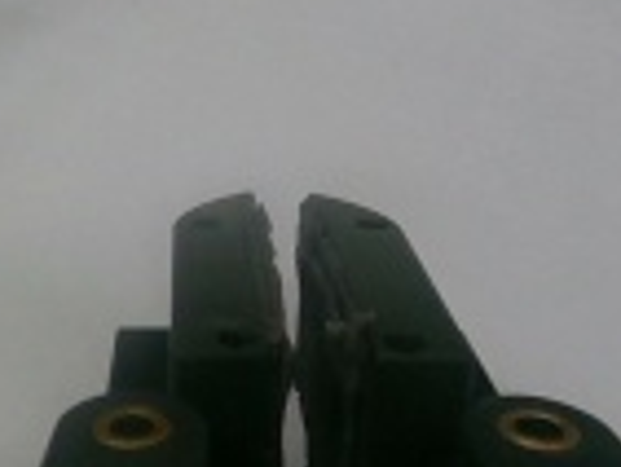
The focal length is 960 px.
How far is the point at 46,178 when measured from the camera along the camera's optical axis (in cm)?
15.5

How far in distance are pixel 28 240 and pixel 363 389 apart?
0.086 meters

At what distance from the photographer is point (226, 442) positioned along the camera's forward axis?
7.8 centimetres

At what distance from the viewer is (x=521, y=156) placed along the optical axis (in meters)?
0.169

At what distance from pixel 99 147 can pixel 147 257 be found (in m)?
0.025

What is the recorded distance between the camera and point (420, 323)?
3.21 inches

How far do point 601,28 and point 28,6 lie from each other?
11.1cm

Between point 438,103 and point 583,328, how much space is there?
0.050 meters

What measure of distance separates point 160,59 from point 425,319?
4.25 inches

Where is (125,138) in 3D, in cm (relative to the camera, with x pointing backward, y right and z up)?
(-16.2, -3.2, 1.6)

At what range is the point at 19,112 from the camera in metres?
0.164

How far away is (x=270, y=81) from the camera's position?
175mm

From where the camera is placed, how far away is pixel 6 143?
15.8 centimetres

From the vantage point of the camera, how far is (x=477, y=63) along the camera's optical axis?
183 millimetres

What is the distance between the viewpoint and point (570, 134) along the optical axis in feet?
0.569

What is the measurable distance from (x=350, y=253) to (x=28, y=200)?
76 mm

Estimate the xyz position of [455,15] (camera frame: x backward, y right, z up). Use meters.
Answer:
(-0.192, 0.028, 0.043)

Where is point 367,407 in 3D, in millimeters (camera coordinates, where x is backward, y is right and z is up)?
(-77, 4, -14)
